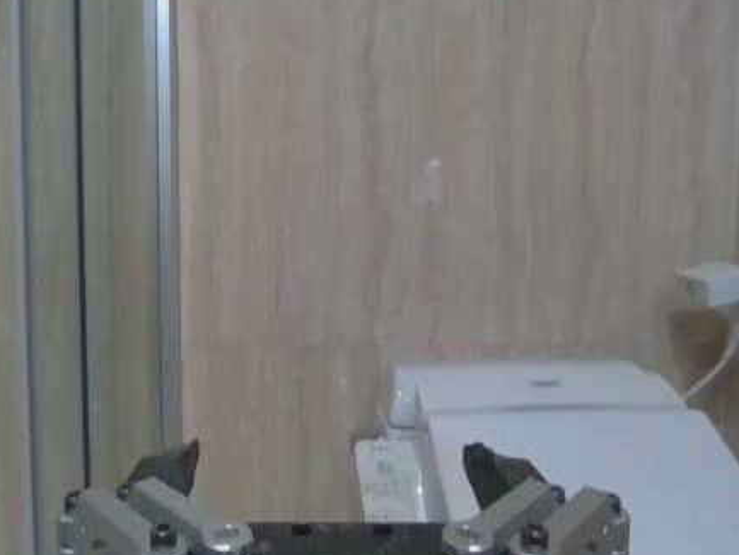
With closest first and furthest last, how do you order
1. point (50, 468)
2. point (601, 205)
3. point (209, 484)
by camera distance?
point (50, 468) → point (209, 484) → point (601, 205)

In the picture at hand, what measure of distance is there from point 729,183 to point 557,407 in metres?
0.583

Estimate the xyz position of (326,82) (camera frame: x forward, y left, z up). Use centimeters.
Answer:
(100.2, 8.3, 26.3)

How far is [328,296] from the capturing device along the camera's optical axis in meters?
1.002

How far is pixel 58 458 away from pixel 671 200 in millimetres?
1066

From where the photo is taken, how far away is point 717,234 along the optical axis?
1104 mm

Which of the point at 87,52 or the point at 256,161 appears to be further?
the point at 256,161

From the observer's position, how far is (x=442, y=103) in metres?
1.037

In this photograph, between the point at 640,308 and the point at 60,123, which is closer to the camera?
the point at 60,123

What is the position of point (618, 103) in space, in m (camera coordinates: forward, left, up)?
(1.083, -0.453, 0.241)

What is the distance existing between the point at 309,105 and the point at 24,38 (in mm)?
528

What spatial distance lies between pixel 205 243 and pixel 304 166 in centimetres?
20.6

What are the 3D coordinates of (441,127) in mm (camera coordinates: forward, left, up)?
(1038, -124, 206)

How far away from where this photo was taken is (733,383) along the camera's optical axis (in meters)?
1.091

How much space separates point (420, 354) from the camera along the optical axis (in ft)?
3.398

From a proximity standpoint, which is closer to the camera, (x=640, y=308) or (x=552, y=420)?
(x=552, y=420)

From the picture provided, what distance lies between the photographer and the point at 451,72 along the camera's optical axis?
103.8 centimetres

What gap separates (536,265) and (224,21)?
0.660 meters

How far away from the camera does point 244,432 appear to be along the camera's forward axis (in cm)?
97.1

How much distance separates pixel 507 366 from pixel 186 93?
64.9 centimetres

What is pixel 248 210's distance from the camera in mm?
982

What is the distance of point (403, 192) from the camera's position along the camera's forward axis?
3.375 ft

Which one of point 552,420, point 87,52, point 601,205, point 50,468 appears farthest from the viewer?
point 601,205
